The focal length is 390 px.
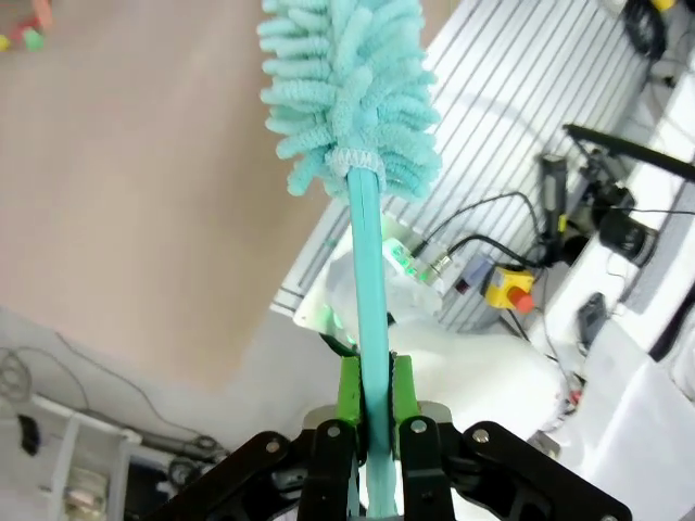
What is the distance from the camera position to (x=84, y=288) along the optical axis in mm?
416

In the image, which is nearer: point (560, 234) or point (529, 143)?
point (529, 143)

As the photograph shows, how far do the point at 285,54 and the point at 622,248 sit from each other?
71.0 cm

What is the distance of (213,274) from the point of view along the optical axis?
1.503 feet

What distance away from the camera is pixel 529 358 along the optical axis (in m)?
0.348

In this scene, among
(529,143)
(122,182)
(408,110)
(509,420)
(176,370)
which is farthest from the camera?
(529,143)

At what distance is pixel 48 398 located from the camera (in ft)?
4.692

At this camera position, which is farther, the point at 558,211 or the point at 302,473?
the point at 558,211

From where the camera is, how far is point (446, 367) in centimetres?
38.7

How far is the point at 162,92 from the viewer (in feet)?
1.141

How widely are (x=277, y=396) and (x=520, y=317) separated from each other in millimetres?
1259

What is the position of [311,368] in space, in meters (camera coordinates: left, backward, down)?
(0.174, -1.678, 0.443)

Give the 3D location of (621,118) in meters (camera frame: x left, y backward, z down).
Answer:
(-0.593, -0.678, -0.325)

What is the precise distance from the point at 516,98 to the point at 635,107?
1.210 ft

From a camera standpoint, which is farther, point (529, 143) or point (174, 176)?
point (529, 143)

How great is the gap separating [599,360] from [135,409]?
1.817 m

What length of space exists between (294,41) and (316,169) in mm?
50

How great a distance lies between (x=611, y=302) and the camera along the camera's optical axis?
74.5 cm

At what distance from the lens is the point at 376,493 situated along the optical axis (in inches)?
4.76

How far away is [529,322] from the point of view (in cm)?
76.3

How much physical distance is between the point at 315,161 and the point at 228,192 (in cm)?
31.5

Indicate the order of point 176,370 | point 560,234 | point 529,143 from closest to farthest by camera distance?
point 176,370 < point 529,143 < point 560,234

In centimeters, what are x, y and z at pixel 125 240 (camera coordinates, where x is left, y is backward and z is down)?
(26.3, -40.7, -3.1)
